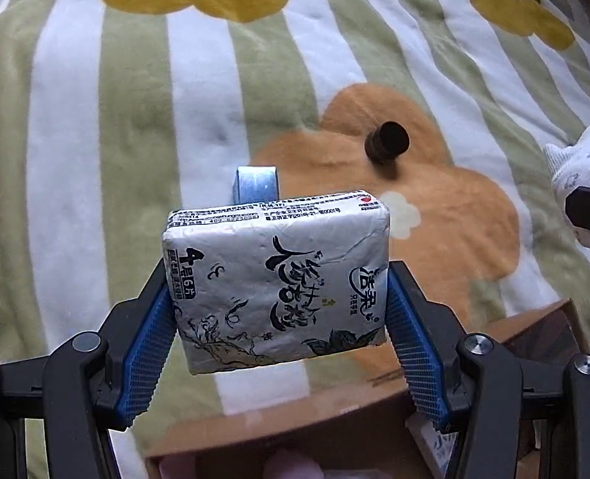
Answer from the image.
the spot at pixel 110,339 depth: 8.0 cm
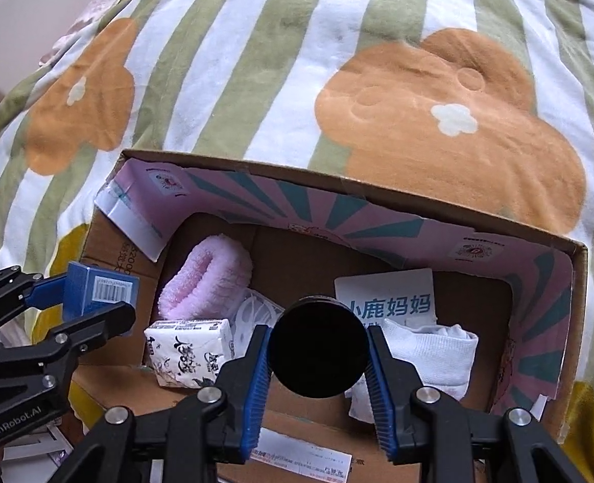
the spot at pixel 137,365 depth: 23.6 cm
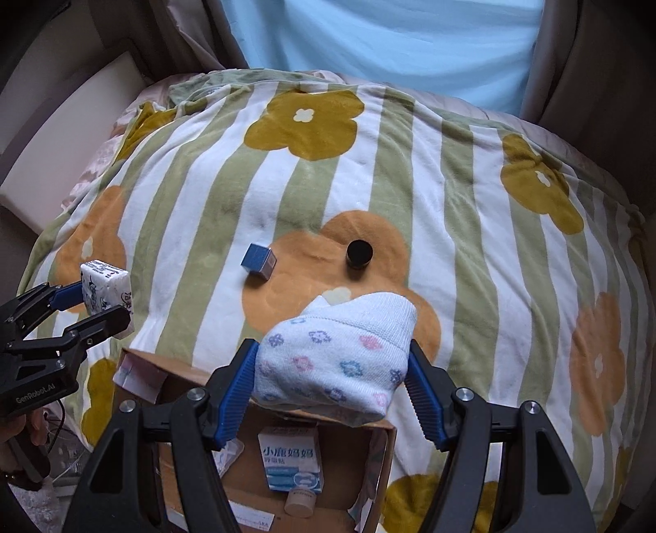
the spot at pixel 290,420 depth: 26.8 cm
